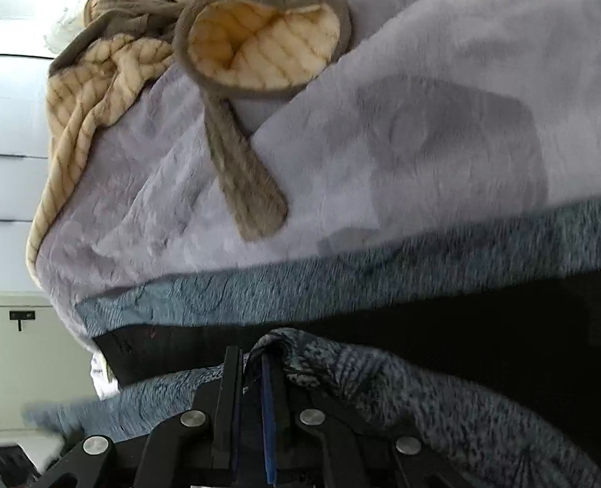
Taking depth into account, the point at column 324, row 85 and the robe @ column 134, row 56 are 26.6 centimetres apart.
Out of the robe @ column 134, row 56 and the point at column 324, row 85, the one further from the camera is the robe @ column 134, row 56.
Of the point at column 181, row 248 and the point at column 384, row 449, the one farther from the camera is the point at column 181, row 248.
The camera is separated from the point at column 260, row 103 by 20.3 centimetres.
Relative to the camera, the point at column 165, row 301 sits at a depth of 26.3 centimetres.
